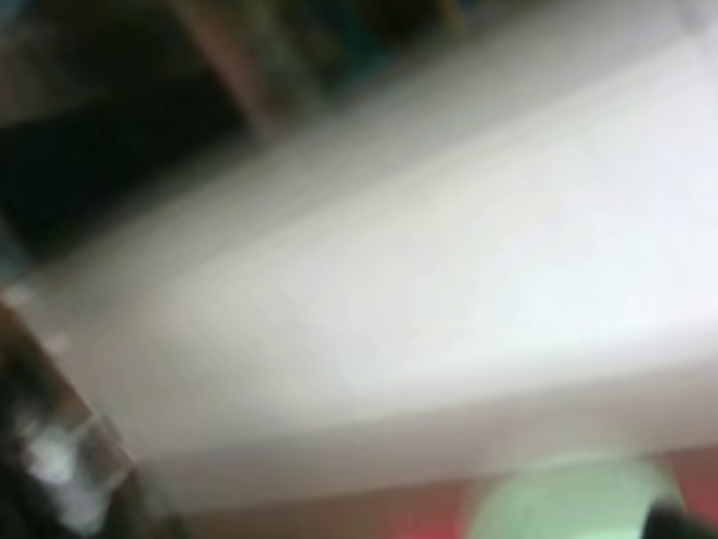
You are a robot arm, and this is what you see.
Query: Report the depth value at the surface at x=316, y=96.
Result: 27.7in
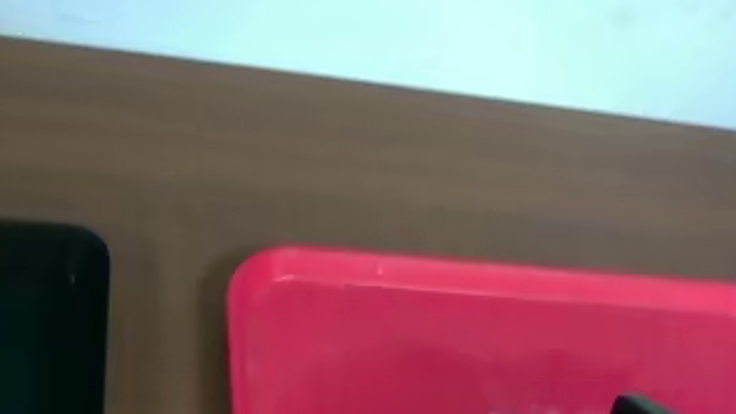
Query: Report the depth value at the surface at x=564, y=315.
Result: 20.8in
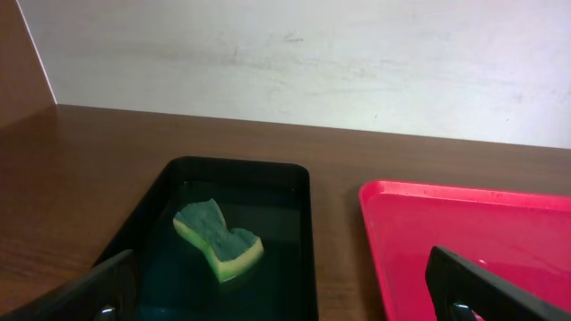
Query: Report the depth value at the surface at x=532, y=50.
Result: 20.5in
